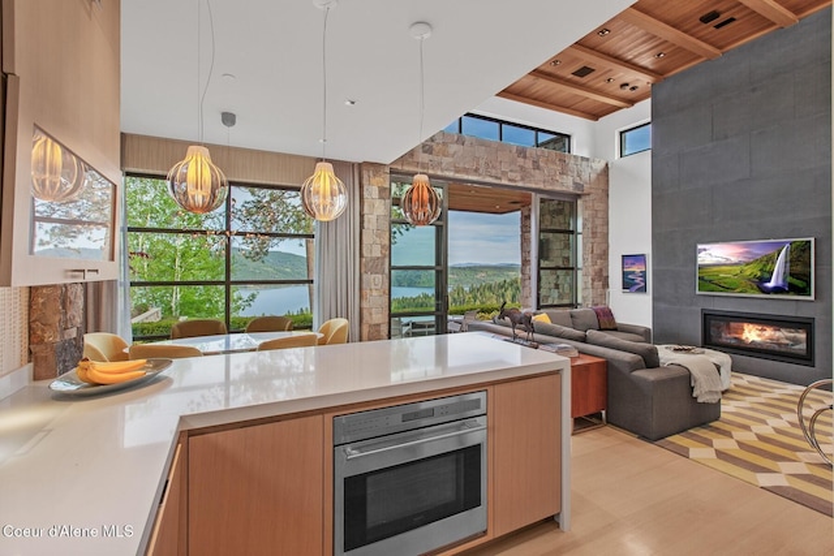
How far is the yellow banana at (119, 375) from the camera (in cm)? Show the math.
Edges: (86, 374), (145, 375)
Actual size ~ 22.1 cm
Size in the image = sqrt((145 - 86)**2 + (375 - 374)**2) = 59 px
Focal length ~ 390 px
Distance = focal length * actual size / size in the image = 390 * 22.1 / 59 = 146.1 cm
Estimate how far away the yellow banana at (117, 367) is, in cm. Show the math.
Edges: (87, 368), (145, 365)
Actual size ~ 23.0 cm
Size in the image = sqrt((145 - 87)**2 + (368 - 365)**2) = 58 px
Distance = focal length * actual size / size in the image = 390 * 23.0 / 58 = 154.7 cm
